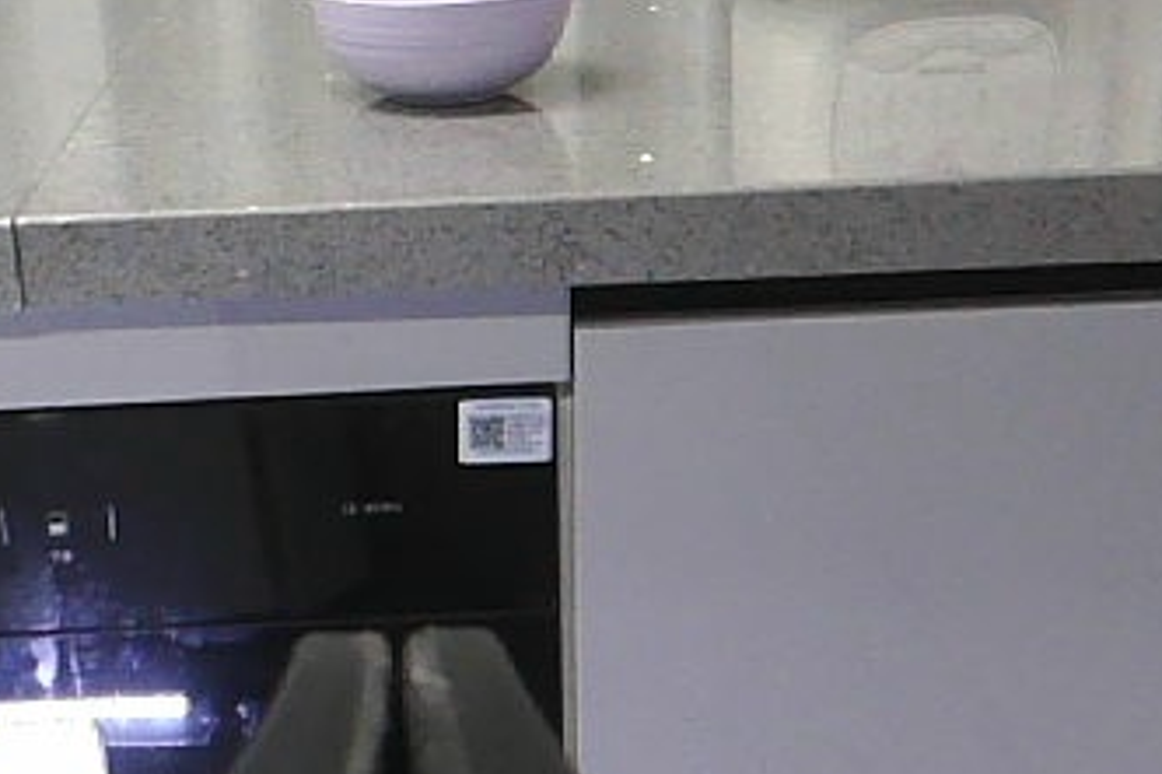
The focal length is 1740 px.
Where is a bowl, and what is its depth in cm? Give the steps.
Position in the image: (439, 29)
Edge pixels: (320, 29), (561, 29)
Apparent size = 561 − 320 = 241 px
Actual size ≈ 11.5 cm
Distance from the camera = focal length × actual size / apparent size = 1740 × 11.5 / 241 = 83.0 cm
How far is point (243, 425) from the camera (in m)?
0.755
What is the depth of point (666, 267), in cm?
71.4
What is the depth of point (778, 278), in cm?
72.2
